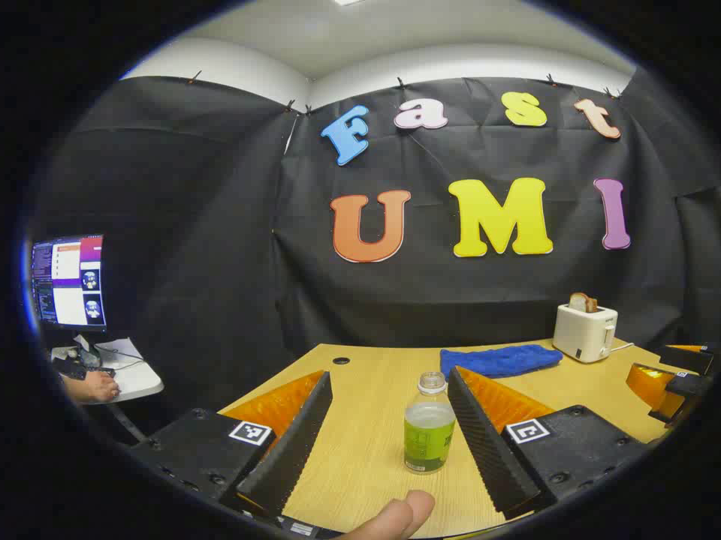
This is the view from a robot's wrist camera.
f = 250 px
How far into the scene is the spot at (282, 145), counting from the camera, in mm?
936
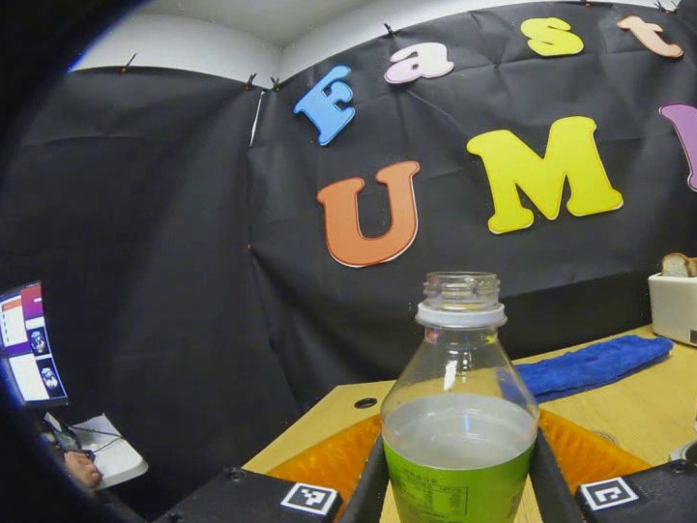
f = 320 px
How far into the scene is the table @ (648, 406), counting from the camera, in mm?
202
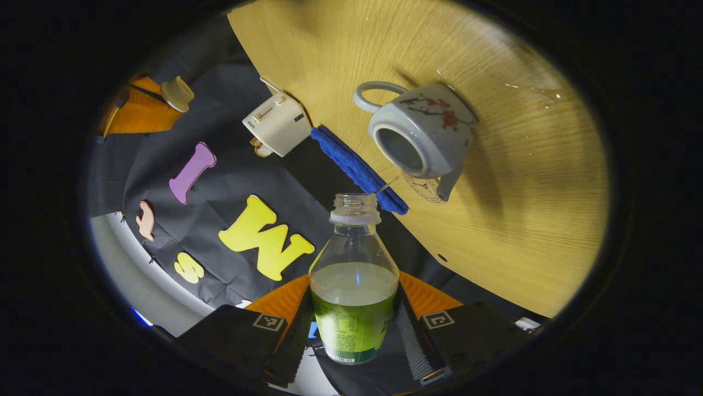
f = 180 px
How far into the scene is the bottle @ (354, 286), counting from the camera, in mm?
94
